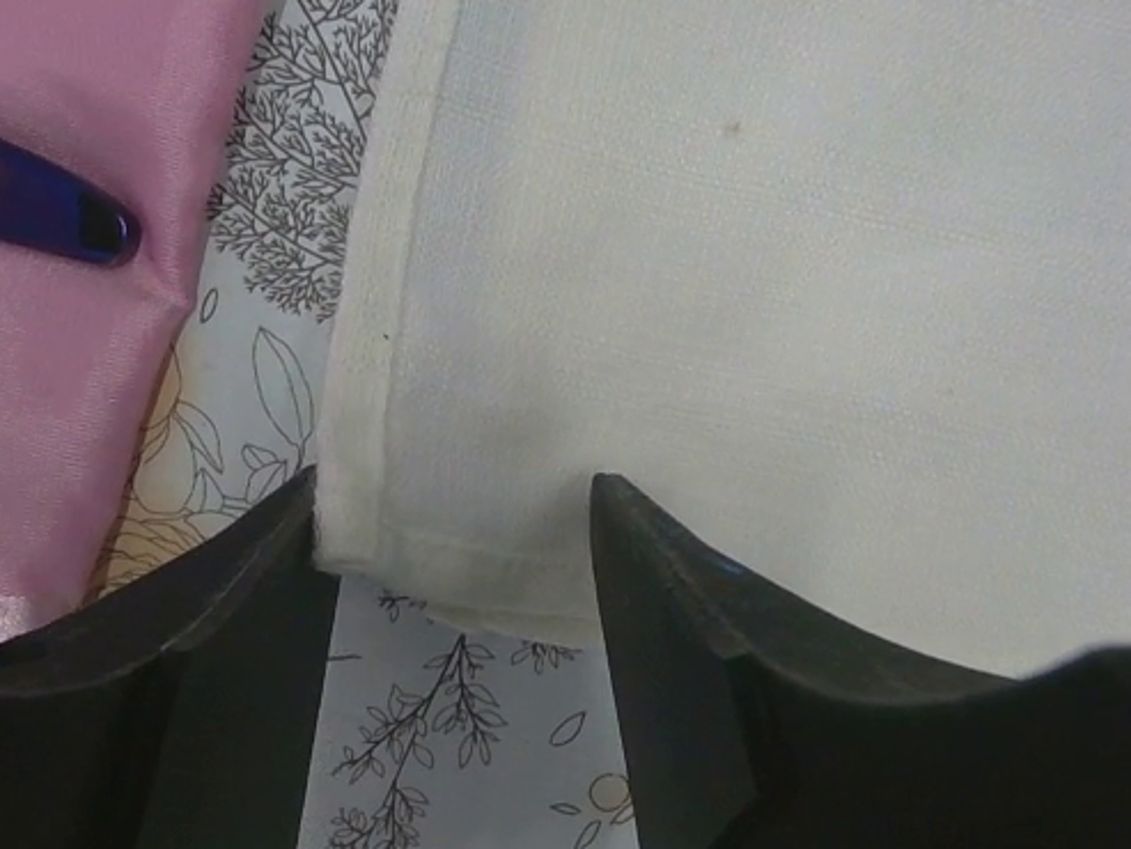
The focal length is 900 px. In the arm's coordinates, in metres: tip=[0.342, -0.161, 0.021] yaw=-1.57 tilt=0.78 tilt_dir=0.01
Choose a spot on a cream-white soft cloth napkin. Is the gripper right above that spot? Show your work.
Cream-white soft cloth napkin: at (794, 193)
Spot straight below the gripper: (464, 493)
Offset right in the picture: about 0.053 m
Offset up in the picture: about 0.049 m
Picture right, in the arm's axes = (cos(yaw), sin(yaw)) = (cos(-1.57), sin(-1.57)) = (0.001, -1.000)
Picture up, in the arm's axes = (-sin(yaw), cos(yaw)) = (1.000, 0.001)
Move = offset right * picture right + offset up * picture up = 0.053 * (0.001, -1.000) + 0.049 * (1.000, 0.001) = (0.049, -0.053) m
New position = tip + move = (0.342, -0.161) + (0.049, -0.053) = (0.391, -0.214) m
Length of the move = sqrt(0.049^2 + (-0.053)^2) = 0.072 m
Lined up (within 0.02 m)? 0.072 >= 0.02, so no
